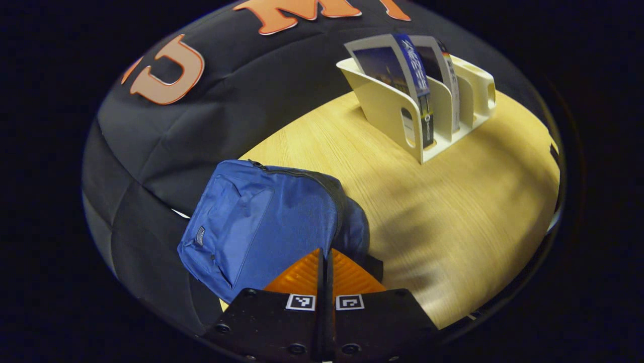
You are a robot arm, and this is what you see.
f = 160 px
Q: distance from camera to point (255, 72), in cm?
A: Estimated at 35.7 centimeters.
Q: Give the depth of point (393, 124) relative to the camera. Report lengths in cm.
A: I'd estimate 25.4 centimeters.
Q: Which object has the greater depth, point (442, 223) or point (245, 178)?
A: Point (245, 178), by depth.
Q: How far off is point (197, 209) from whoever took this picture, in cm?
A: 32.1 centimeters, roughly.
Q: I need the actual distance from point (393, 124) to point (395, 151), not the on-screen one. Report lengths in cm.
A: That's roughly 7.0 centimeters.
